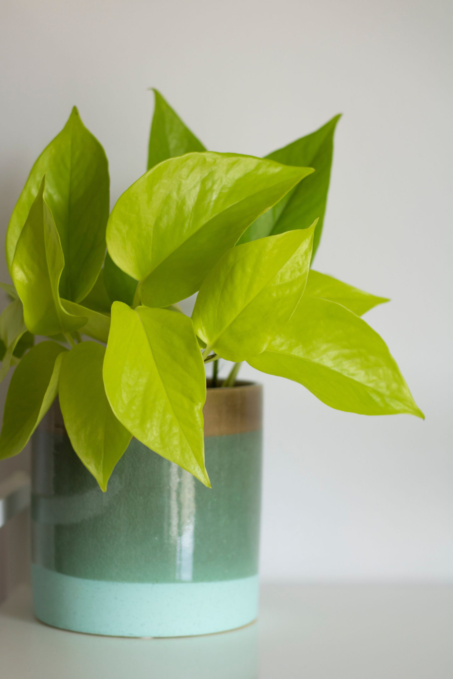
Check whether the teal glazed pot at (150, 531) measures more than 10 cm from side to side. Yes.
